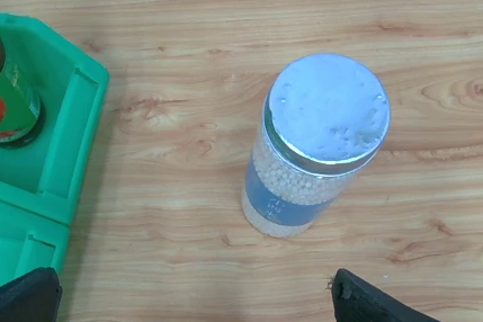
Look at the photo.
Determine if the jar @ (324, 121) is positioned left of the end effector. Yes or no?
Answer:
No.
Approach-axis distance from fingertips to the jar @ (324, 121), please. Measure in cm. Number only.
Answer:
9.3
